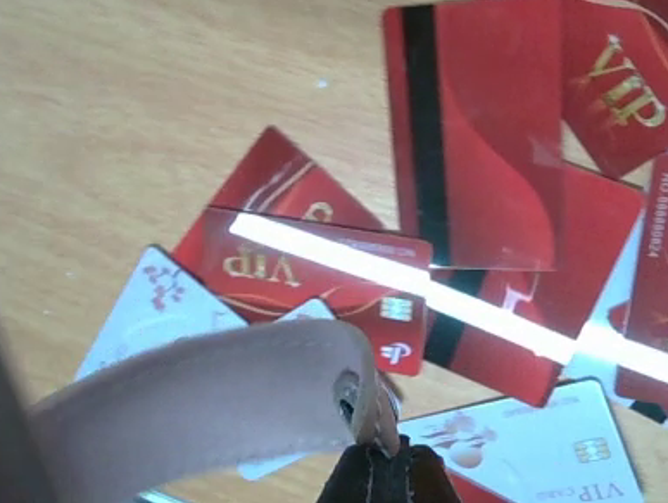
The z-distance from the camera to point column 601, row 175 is 203 millimetres.
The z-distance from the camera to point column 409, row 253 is 233 millimetres.
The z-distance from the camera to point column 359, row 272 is 241 millimetres.
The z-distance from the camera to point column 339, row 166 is 230 millimetres.
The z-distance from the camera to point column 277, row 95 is 228 millimetres.
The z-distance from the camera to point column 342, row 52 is 215 millimetres.
